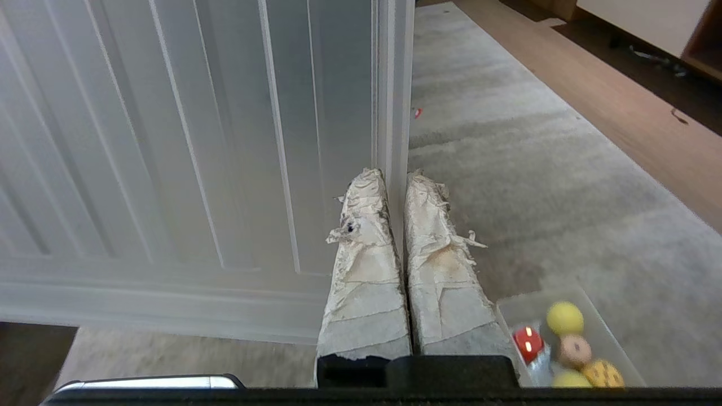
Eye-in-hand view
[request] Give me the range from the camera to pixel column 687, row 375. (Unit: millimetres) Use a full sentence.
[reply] Measured from the camera, pixel column 687, row 375 is 659 mm away.
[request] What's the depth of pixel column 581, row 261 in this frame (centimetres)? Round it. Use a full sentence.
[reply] The distance from the camera to pixel column 581, row 261 is 83 cm.
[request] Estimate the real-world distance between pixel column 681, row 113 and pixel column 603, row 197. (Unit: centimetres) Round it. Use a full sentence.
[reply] Going straight from pixel column 681, row 113 to pixel column 603, row 197 covers 54 cm.
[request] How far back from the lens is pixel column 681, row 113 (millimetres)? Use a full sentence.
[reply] Along the camera's viewing axis, pixel column 681, row 113 is 1182 mm out.
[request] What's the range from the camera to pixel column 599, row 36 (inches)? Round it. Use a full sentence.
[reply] Looking through the camera, pixel column 599, row 36 is about 63 in away.
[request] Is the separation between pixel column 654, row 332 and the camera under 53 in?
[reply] Yes
